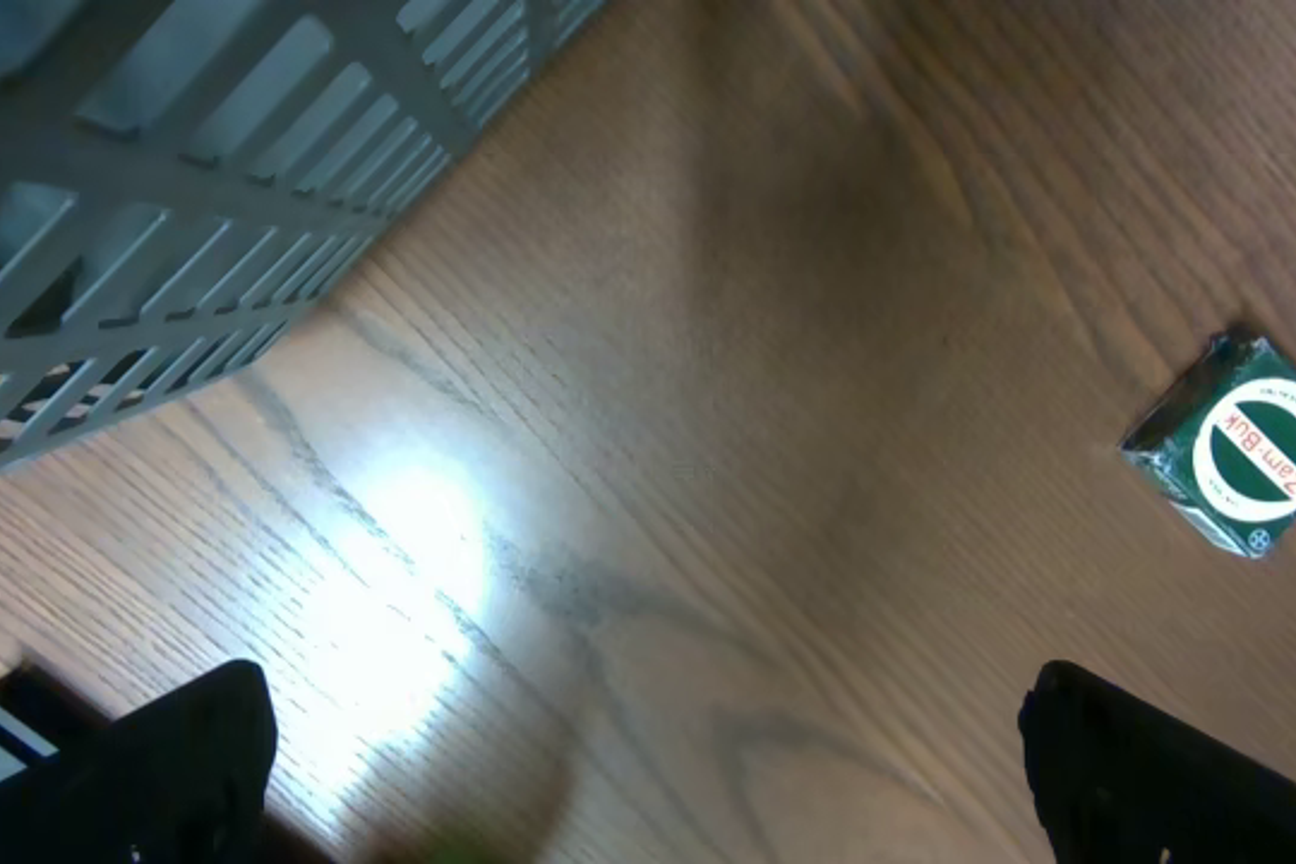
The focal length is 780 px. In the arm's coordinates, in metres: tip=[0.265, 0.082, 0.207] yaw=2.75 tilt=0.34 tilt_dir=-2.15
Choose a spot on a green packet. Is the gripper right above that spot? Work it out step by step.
Green packet: at (1242, 445)
Spot straight below the gripper: (603, 454)
Error right in the image ≈ 0.248 m
Error up in the image ≈ 0.007 m
Image right, in the arm's axes = (cos(yaw), sin(yaw)) = (cos(2.75), sin(2.75)) = (-0.924, 0.382)
Image up, in the arm's axes = (-sin(yaw), cos(yaw)) = (-0.382, -0.924)
Move = error right × image right + error up × image up = 0.248 × (-0.924, 0.382) + 0.007 × (-0.382, -0.924) = (-0.232, 0.088) m
New position = tip + move = (0.265, 0.082) + (-0.232, 0.088) = (0.033, 0.170) m
Distance to move = √((-0.232)² + 0.088²) = 0.248 m
Lined up (within 0.02 m)? 0.248 ≥ 0.02, so no
